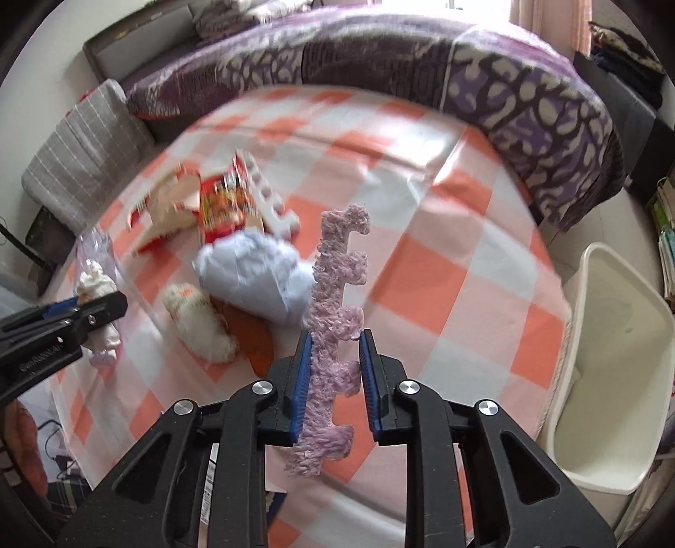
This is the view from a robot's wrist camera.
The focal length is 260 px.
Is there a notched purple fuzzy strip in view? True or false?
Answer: true
